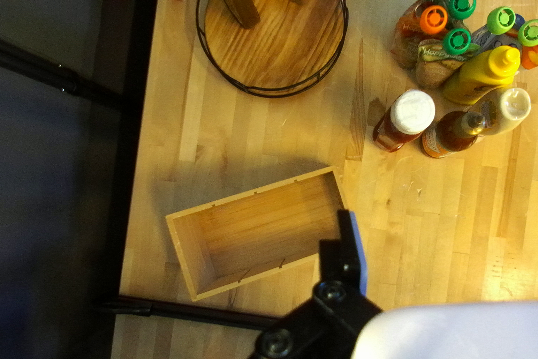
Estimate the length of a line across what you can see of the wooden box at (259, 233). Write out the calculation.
True span ≈ 25.7 cm
Edge pixels: (178, 259), (337, 210)
Span in the image = √((337 − 178)² + (259 − 210)²) = 166 px
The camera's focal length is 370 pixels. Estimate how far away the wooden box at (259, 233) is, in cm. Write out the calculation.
Distance from the camera = focal length × true span / span in the image = 370 × 25.7 / 166 = 57.3 cm
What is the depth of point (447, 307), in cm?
8.0
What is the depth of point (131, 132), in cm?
82.1
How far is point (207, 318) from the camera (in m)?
0.603
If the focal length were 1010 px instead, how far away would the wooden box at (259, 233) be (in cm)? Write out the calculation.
Distance from the camera = focal length × true span / span in the image = 1010 × 25.7 / 166 = 156.4 cm
